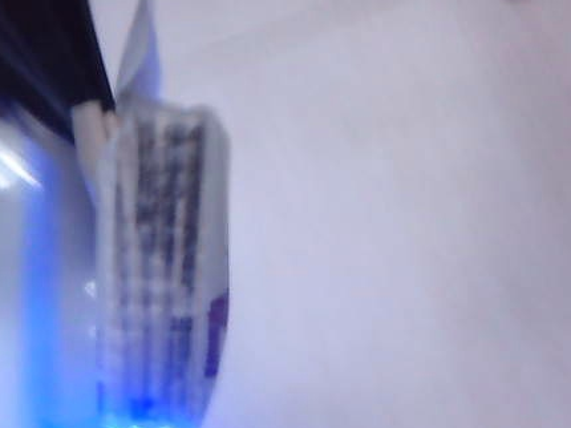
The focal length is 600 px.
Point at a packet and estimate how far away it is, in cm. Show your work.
Position in the image: (161, 274)
Edges: (98, 266), (229, 266)
Apparent size = 229 - 98 = 131 px
True size ≈ 2.9 cm
Depth = focal length · true size / apparent size = 600 · 2.9 / 131 = 13.3 cm
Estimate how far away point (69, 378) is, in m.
0.385
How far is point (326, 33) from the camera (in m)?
0.419
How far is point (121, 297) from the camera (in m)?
0.132
